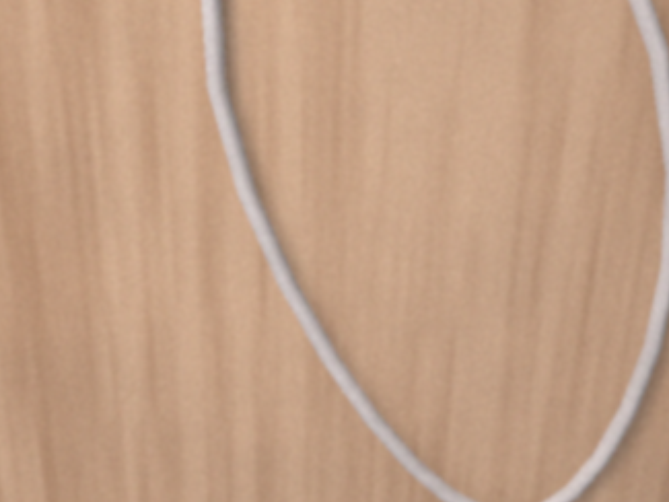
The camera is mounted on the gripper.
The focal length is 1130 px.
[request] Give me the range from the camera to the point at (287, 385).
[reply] 29.5 centimetres
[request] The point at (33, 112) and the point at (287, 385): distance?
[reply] 9.3 centimetres
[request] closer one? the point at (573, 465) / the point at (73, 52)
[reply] The point at (73, 52)
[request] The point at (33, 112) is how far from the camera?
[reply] 26.4 centimetres
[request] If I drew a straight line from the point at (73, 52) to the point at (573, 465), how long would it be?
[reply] 16.8 centimetres
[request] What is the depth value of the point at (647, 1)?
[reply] 24.8 centimetres
